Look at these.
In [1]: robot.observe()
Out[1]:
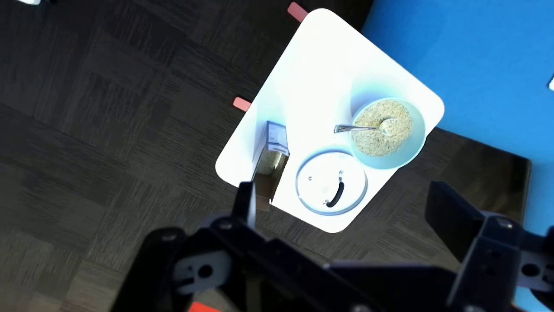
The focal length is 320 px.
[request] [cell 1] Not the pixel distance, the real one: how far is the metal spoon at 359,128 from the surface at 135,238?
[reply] 1.32 m
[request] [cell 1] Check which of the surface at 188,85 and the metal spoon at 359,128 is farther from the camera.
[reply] the surface at 188,85
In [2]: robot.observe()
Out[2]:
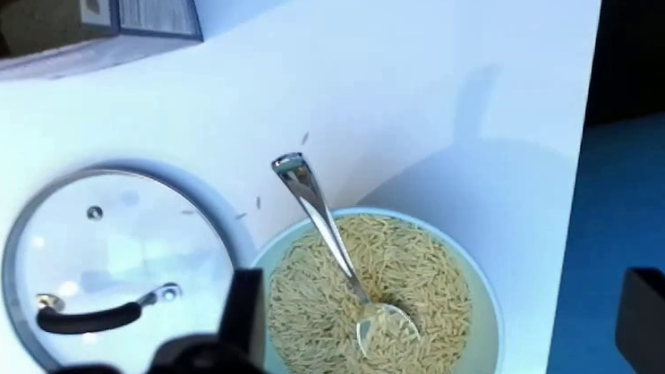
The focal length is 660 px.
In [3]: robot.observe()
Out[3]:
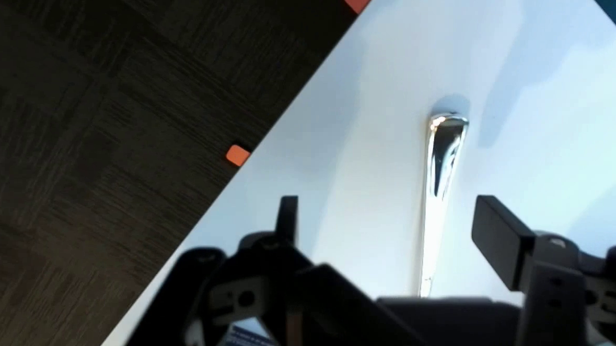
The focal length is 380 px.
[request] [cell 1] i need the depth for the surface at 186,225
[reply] 1.51 m
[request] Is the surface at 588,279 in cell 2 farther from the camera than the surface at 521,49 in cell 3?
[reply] yes
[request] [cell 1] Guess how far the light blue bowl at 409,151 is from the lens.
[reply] 0.64 m
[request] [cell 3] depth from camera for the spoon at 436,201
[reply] 0.20 m
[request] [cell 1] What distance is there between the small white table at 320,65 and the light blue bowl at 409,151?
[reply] 0.25 m
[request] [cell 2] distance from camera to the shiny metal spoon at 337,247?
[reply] 0.35 m
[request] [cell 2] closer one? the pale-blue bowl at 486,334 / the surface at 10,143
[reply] the pale-blue bowl at 486,334
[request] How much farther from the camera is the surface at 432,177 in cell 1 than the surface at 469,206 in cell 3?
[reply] 1.28 m
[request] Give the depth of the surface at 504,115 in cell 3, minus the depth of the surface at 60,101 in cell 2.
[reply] -0.24 m
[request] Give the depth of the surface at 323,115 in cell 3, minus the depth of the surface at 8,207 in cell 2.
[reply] -0.26 m
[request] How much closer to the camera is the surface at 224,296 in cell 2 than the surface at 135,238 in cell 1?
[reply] 1.10 m
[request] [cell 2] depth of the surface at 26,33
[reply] 0.36 m
